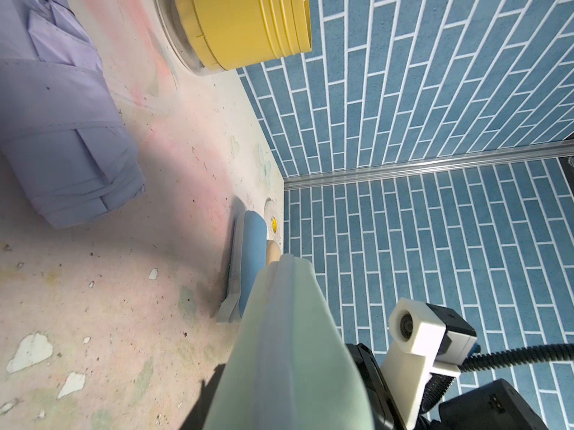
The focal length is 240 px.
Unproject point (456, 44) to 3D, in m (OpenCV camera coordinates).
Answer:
(0.316, -0.296, 0.479)

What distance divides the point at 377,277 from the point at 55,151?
755mm

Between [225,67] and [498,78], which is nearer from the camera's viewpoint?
[225,67]

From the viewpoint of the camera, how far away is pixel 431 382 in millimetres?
158

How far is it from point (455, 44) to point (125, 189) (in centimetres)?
59.8

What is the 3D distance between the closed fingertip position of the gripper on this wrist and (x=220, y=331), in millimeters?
280

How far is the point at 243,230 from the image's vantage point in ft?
1.25

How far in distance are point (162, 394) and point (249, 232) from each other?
220mm

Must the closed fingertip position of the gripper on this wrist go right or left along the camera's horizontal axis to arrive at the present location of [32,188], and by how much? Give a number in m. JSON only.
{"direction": "left", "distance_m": 0.130}

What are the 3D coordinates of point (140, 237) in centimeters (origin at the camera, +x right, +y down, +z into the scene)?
(-13.3, 2.0, 21.3)

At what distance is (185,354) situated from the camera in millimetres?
258

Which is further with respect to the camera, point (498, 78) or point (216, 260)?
point (498, 78)

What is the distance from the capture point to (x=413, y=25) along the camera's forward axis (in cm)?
44.7

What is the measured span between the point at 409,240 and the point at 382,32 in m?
0.52

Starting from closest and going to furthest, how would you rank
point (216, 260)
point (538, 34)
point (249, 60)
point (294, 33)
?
1. point (294, 33)
2. point (249, 60)
3. point (216, 260)
4. point (538, 34)

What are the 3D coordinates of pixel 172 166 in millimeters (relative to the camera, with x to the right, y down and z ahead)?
(-127, -49, 264)

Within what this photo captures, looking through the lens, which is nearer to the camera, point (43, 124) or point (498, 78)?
point (43, 124)

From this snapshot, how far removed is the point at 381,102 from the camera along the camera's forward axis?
60.0 centimetres

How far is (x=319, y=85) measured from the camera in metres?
0.56

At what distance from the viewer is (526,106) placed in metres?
0.61

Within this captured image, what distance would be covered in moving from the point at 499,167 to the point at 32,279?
1038 millimetres

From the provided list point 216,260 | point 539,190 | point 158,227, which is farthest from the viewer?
point 539,190

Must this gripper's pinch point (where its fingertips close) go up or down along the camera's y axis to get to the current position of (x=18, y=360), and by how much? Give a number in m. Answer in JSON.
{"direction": "down", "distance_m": 0.018}

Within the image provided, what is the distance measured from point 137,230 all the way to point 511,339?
34.11 inches

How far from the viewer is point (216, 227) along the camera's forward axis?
35.1cm

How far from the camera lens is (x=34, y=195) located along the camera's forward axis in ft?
0.41

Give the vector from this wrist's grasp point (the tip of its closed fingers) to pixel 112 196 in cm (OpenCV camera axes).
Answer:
(-10.9, -6.7, 5.9)
